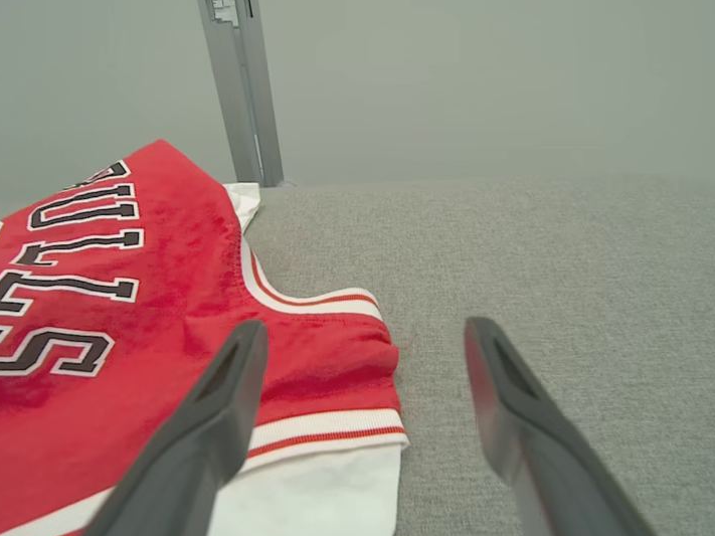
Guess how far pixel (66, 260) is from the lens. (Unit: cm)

24.3 centimeters

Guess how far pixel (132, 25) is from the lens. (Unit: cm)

64.6 centimeters

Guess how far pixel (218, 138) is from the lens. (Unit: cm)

72.9 centimeters

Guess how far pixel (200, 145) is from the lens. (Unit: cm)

73.4 centimeters

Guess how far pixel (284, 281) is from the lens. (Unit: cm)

29.9 centimeters

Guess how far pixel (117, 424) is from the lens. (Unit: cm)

19.5 centimeters

